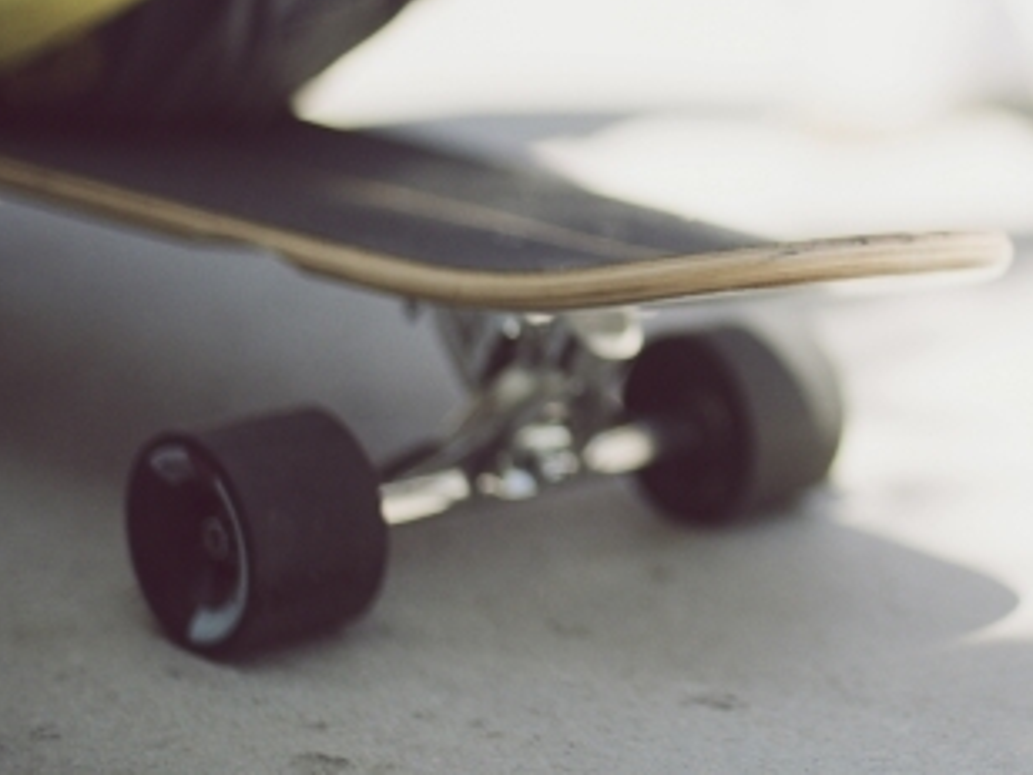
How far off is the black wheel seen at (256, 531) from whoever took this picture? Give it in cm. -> 94.0cm
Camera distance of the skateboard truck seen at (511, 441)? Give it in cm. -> 103.9cm
